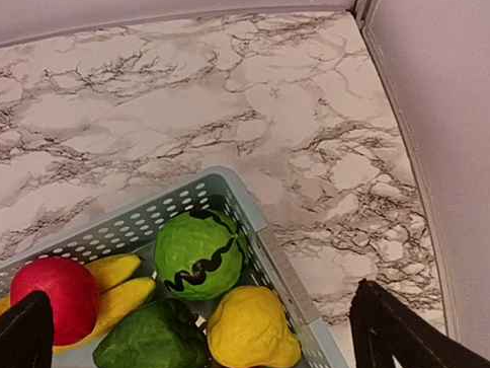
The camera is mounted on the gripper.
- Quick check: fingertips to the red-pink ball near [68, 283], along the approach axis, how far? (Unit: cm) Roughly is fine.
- approximately 10 cm
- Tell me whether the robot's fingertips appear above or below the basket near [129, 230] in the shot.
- below
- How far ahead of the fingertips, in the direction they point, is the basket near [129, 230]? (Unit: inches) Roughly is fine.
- approximately 7 in
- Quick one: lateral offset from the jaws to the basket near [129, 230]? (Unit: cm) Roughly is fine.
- 6 cm to the left
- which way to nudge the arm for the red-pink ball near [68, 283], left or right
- left
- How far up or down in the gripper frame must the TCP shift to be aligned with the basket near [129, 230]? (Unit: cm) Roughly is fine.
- 12 cm down
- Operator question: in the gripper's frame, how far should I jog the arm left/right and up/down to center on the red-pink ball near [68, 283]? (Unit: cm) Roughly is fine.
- 10 cm to the left, 11 cm down
